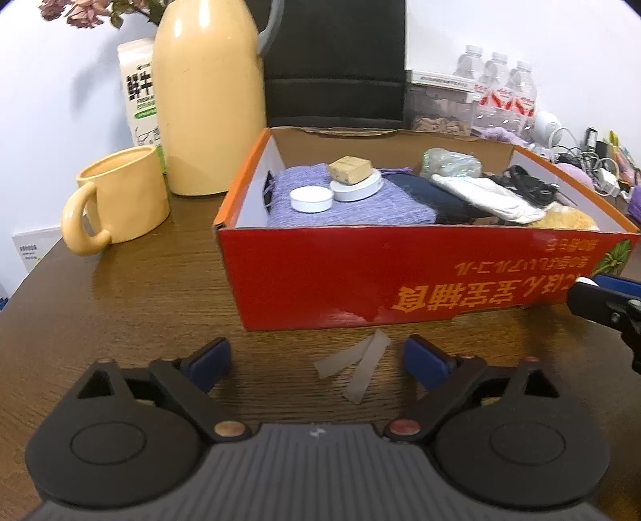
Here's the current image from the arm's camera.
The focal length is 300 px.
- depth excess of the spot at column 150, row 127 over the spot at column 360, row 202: 155 millimeters
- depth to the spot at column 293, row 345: 162 millimeters
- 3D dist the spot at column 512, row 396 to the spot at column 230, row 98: 338 millimeters
